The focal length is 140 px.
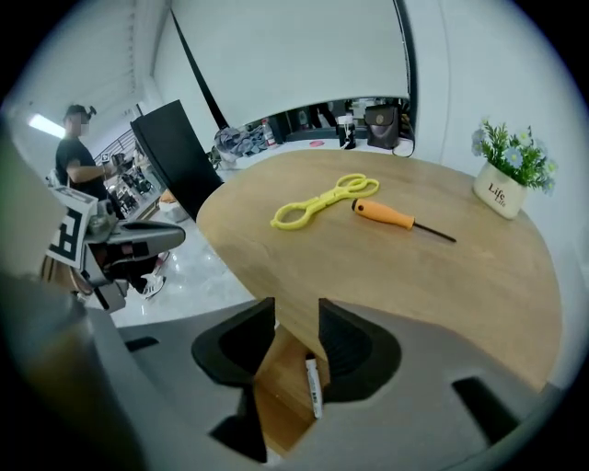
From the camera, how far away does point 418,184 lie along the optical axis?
22.9 centimetres

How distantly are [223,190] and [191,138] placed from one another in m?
0.85

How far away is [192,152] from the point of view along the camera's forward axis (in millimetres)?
839

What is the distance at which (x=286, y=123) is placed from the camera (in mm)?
940

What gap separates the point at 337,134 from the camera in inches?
23.36

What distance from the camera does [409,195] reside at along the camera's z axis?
216 millimetres

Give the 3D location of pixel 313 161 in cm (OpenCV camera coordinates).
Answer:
(5.4, -22.7, 41.6)

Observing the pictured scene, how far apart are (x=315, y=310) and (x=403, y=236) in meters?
0.15

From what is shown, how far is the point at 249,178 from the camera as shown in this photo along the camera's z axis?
1.495 ft

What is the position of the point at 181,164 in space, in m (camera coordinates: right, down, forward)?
(-0.867, -0.512, 0.806)

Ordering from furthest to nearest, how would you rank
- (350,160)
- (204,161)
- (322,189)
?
(204,161) → (350,160) → (322,189)

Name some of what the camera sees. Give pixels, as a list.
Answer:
- open drawer (275,399)
- white marker (313,386)

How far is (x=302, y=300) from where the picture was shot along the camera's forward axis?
152mm

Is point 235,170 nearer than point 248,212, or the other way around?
point 248,212

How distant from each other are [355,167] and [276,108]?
0.84m

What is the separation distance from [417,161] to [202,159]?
1331 millimetres

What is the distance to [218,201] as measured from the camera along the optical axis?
0.40m

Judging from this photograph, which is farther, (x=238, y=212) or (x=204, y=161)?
(x=204, y=161)
